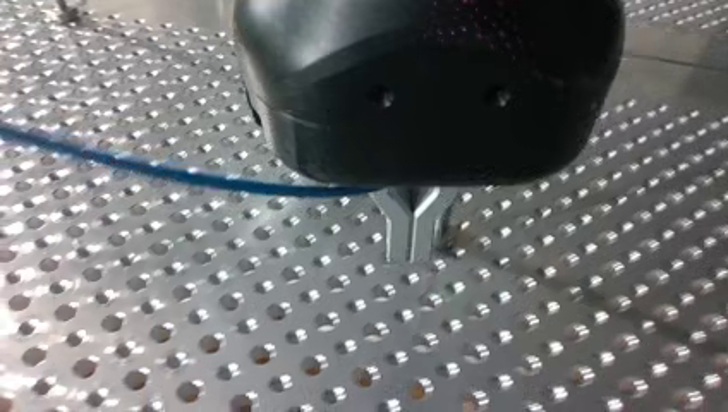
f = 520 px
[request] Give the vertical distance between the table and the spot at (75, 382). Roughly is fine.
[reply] 0cm
